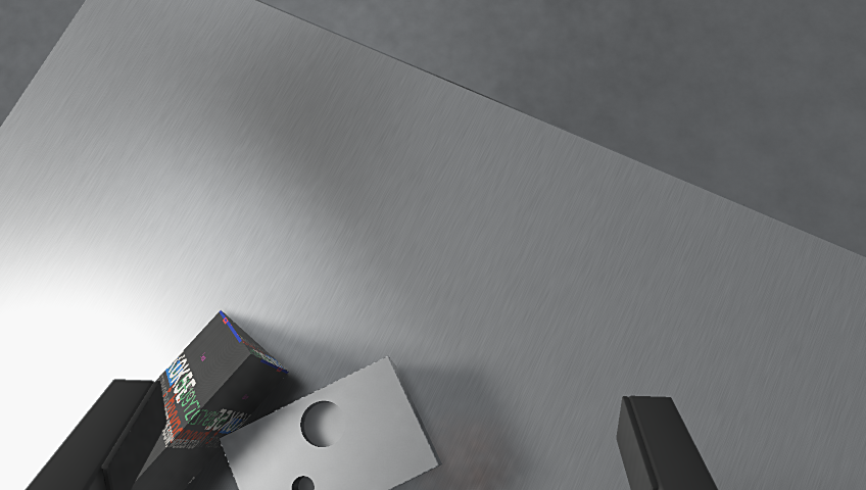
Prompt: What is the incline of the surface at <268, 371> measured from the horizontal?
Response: roughly 90°

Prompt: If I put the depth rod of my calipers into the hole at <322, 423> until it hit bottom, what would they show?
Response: roughly 1.1 centimeters

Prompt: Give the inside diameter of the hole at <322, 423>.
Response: roughly 2.6 centimeters

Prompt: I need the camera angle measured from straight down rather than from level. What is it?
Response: roughly 16°

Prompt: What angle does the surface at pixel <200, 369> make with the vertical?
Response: roughly 35°

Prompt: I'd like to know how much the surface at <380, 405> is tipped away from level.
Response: roughly 0°

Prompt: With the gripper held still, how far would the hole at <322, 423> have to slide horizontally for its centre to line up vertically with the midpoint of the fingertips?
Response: roughly 7.2 centimeters

